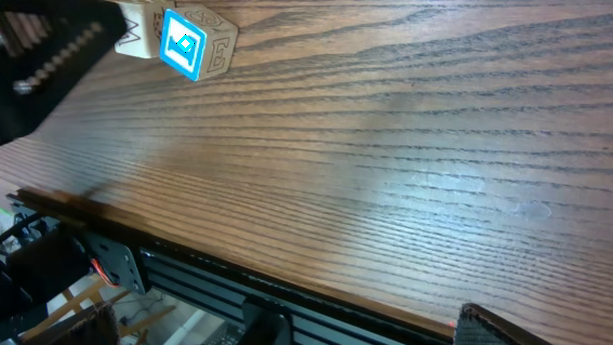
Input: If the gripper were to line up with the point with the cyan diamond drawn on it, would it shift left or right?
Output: left
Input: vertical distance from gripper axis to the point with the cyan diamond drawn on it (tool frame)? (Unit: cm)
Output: 6.6cm up
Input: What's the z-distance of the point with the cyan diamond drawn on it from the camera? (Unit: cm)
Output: 19.7cm
